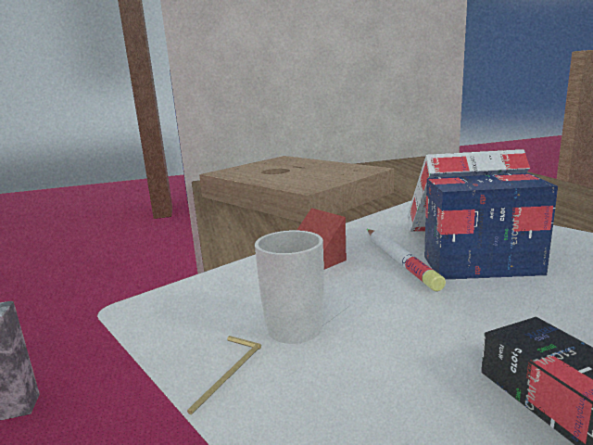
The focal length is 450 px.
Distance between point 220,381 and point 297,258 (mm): 81 millimeters
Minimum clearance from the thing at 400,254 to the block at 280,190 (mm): 74 millimeters
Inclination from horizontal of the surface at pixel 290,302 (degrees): 88 deg
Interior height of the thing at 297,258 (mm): 54 millimeters
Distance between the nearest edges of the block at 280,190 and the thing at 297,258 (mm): 201 millimeters
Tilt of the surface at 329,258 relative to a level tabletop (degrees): 90 deg
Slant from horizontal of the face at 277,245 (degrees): 90 deg
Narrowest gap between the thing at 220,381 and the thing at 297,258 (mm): 10 millimeters
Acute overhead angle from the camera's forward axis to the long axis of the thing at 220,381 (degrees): 29 deg
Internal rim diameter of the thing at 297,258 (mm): 39 millimeters
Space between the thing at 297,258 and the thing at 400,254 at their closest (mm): 90 millimeters
